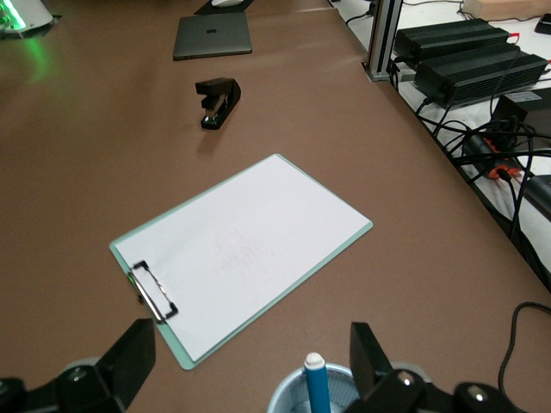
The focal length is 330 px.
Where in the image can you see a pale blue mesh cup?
(288, 398)

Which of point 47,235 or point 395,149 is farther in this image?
point 395,149

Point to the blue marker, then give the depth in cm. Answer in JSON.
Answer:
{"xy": [316, 385], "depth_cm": 24.0}

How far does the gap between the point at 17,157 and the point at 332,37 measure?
0.831 m

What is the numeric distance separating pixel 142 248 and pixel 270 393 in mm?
256

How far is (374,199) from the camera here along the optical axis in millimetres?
514

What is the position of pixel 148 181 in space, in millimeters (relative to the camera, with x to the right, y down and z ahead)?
(-216, -44, 556)

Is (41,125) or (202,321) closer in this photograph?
(202,321)

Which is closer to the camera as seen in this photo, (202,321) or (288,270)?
(202,321)

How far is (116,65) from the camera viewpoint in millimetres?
870

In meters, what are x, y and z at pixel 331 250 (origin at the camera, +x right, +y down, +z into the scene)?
(0.073, 0.058, 0.449)

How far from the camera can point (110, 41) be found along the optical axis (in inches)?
38.98

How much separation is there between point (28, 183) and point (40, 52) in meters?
0.612

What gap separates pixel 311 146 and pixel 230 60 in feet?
1.386

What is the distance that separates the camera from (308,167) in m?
0.569

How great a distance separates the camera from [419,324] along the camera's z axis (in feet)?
1.238

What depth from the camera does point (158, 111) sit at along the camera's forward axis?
708 millimetres

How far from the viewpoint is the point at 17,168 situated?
0.591m

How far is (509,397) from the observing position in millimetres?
324
